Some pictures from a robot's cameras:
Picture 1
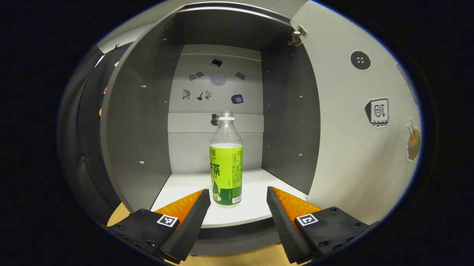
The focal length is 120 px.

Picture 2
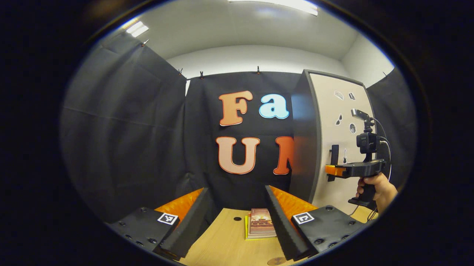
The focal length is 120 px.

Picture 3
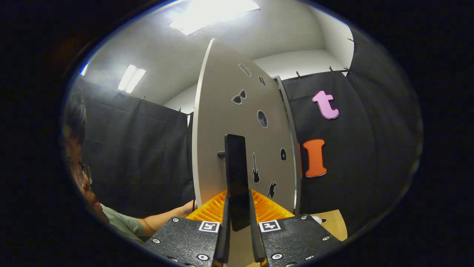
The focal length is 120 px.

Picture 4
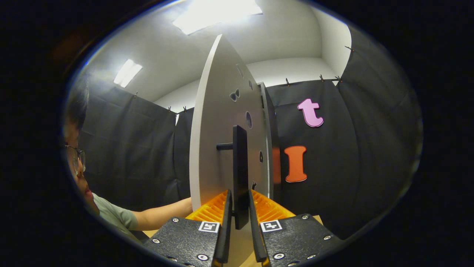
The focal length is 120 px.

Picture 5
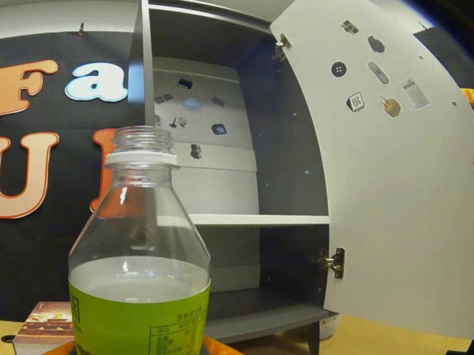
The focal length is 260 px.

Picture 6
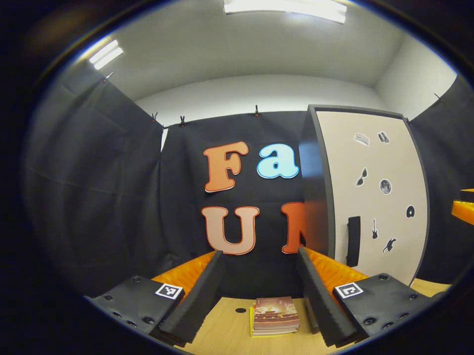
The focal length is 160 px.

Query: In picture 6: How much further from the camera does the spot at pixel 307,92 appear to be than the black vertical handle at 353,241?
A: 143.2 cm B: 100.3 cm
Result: A
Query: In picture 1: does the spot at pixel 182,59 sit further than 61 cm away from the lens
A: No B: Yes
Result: A
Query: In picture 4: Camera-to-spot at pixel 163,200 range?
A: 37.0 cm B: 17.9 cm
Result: A
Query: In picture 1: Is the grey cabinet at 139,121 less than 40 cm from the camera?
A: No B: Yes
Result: B
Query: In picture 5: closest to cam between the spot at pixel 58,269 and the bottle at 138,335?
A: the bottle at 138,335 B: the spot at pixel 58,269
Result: A
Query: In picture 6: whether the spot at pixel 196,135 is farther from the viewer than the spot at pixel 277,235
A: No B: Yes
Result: B
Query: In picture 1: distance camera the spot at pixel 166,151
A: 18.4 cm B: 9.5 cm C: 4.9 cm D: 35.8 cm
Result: D
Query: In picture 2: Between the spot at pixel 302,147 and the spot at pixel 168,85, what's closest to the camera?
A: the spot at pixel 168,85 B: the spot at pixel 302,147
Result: B
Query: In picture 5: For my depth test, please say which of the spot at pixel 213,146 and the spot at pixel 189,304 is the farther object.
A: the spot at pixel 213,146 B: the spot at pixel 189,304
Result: A
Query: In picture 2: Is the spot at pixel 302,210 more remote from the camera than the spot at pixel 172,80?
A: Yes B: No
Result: B
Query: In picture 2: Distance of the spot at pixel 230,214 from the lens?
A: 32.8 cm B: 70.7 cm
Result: B
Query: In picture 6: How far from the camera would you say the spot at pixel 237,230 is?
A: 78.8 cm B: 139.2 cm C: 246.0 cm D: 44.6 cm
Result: A
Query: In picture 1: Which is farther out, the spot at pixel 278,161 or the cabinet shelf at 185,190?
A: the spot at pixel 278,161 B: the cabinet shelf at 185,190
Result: A
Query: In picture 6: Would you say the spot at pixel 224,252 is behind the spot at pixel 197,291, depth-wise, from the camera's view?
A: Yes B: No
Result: A
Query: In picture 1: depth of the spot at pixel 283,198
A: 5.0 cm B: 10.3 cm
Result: B
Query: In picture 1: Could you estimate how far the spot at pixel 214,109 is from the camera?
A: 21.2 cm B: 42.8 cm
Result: B
